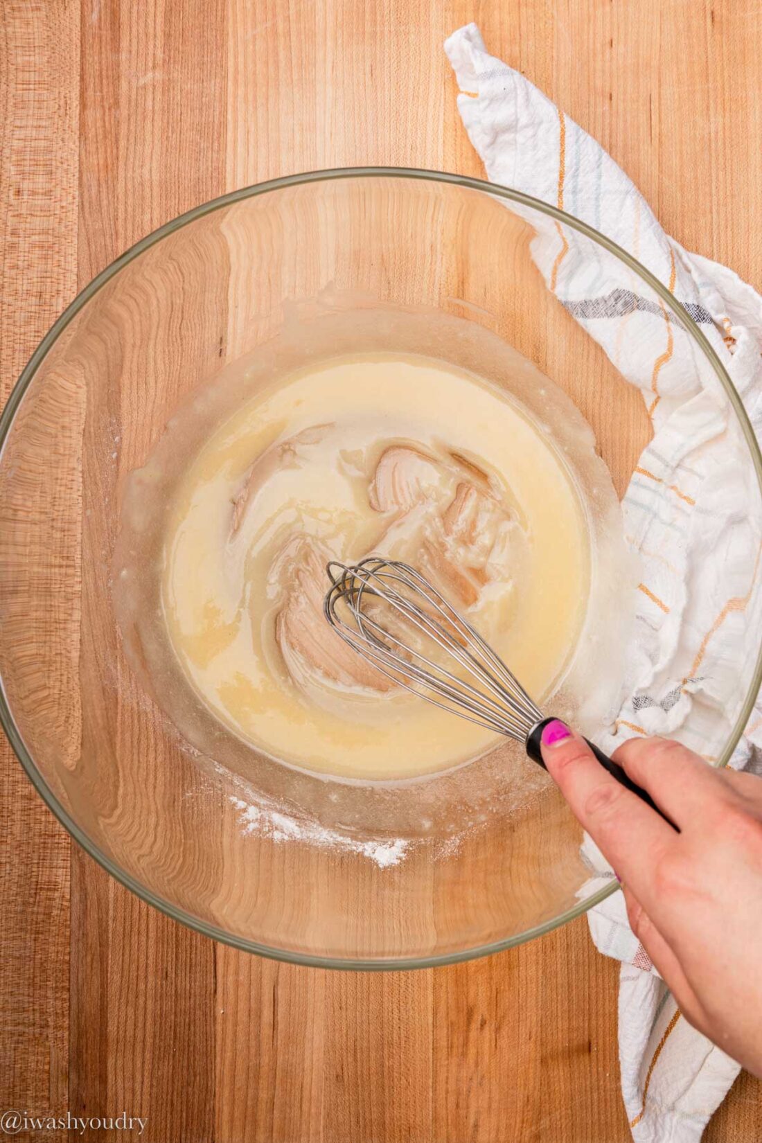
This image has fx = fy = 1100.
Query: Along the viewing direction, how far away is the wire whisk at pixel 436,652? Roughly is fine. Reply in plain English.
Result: From where the picture was taken, the wire whisk at pixel 436,652 is about 476 millimetres away.
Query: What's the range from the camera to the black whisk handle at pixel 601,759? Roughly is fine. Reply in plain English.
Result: The black whisk handle at pixel 601,759 is at a depth of 362 millimetres.
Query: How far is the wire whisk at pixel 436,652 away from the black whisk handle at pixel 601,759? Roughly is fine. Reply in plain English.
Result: A straight line from the wire whisk at pixel 436,652 to the black whisk handle at pixel 601,759 would be 126 millimetres long.
